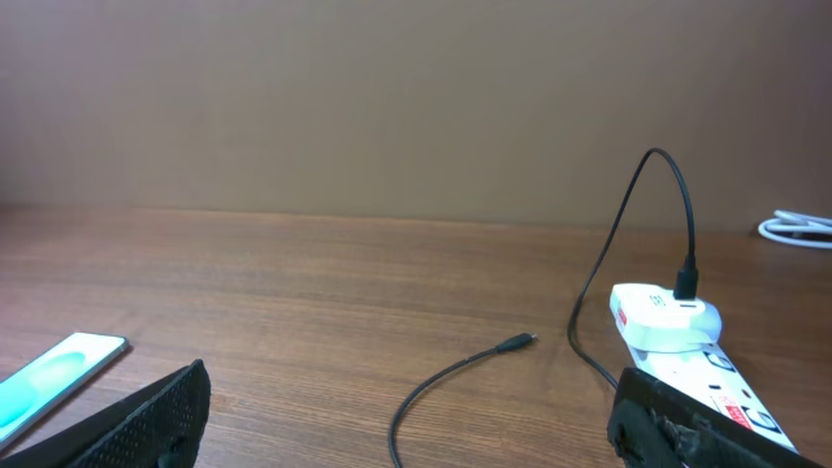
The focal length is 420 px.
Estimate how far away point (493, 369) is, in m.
0.354
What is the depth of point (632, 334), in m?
0.329
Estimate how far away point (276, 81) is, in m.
0.607
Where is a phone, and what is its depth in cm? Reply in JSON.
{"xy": [42, 384], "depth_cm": 35.2}
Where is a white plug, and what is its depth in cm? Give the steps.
Position in the image: (666, 325)
Opposite edges: (665, 289), (665, 351)
Size in the image = 351 - 289 = 62 px
Actual size ≈ 5.1 cm
Depth = focal length × actual size / size in the image = 420 × 5.1 / 62 = 34.5 cm
